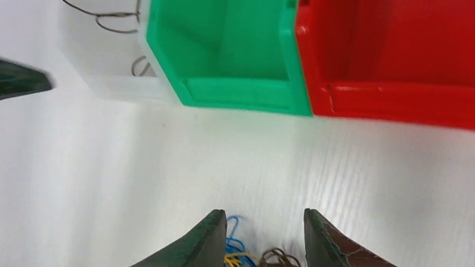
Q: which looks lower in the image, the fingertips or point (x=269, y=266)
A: Point (x=269, y=266).
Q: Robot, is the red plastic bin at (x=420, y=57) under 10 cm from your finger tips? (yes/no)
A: No.
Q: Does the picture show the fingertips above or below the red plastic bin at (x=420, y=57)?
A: Below.
